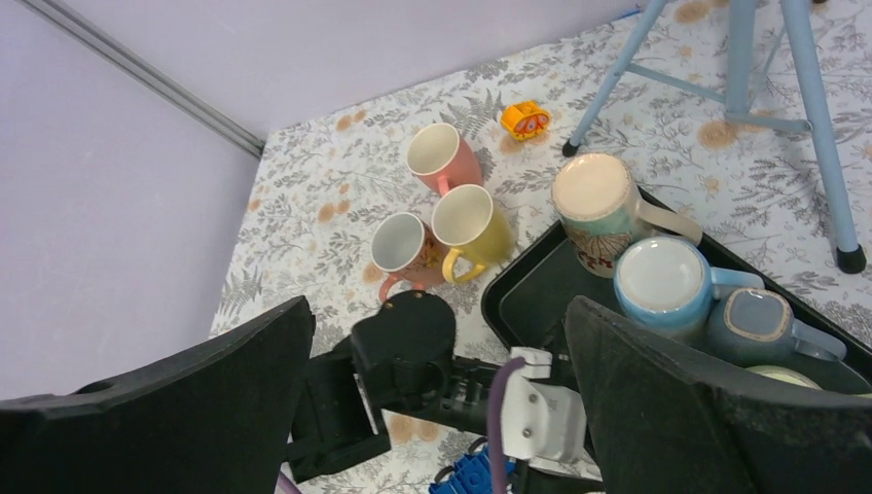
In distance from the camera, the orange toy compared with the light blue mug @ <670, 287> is farther.
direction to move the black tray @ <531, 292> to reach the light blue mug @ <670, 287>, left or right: right
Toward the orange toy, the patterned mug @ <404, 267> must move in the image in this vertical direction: up.
